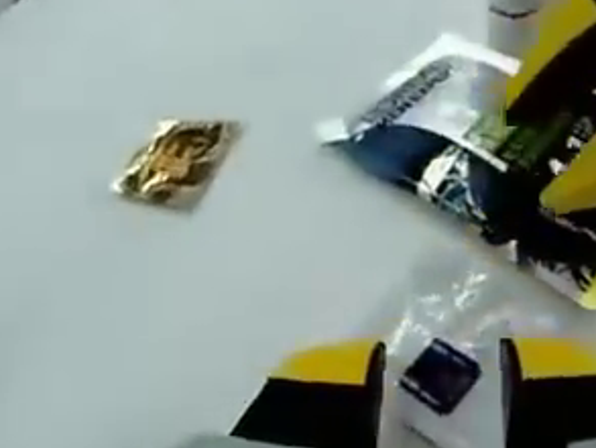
Q1. What's the distance from my viewpoint to pixel column 273, row 23?
A1. Around 12.4 inches.

Q2. If you stretched a string from pixel column 281, row 239 straight to pixel column 66, row 119, how long would it be?
A2. Around 9.5 inches.

Q3. Next: pixel column 584, row 108 or pixel column 66, row 119, which is closer to the camera?
A3. Pixel column 584, row 108.

Q4. Check which of pixel column 212, row 96 and pixel column 434, row 320 is farther from the camera.
A4. Pixel column 212, row 96.

Q5. how far away is pixel column 257, row 381 from the camera in this shot
A5. Around 6.3 inches.

